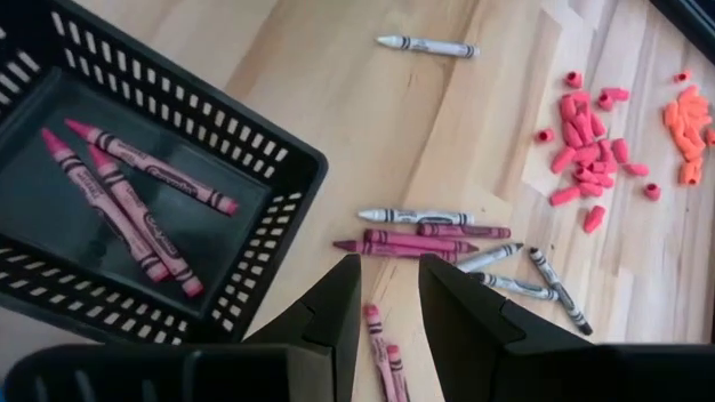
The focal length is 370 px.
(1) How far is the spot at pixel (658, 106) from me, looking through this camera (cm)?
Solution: Close to 40.8 cm.
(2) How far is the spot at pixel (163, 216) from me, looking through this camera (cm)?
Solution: Close to 19.7 cm.
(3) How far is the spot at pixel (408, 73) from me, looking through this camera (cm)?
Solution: Close to 27.9 cm.
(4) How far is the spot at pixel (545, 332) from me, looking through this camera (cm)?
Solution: Close to 6.1 cm.
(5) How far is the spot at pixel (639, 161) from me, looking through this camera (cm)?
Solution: Close to 37.9 cm.
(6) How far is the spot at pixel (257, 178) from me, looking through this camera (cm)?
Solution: Close to 21.8 cm.
